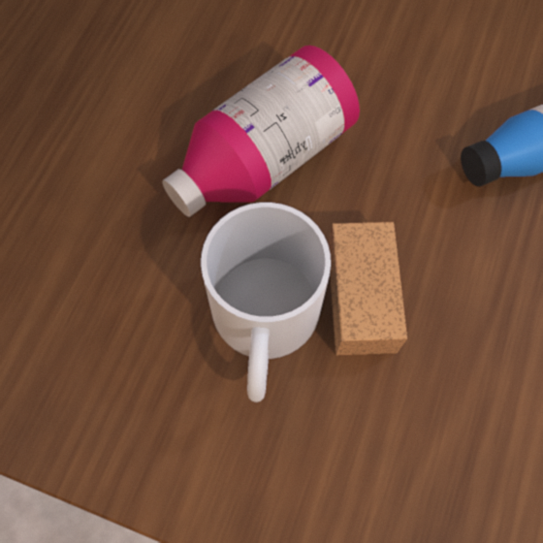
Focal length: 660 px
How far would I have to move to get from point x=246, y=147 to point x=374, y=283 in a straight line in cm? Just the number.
12.0
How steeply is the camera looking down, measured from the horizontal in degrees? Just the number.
68
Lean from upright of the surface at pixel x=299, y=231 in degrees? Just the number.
0
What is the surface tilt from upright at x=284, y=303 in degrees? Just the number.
90
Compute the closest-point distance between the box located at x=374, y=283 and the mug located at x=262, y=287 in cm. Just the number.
0.9
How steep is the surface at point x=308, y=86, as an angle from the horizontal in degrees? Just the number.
14
